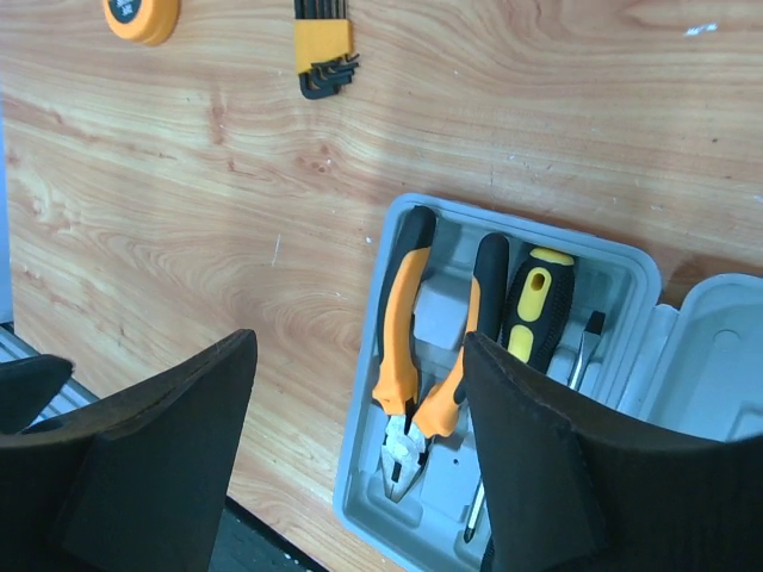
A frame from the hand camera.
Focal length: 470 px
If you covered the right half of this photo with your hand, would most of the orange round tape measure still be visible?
Yes
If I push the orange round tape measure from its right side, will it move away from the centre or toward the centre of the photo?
Away from the centre
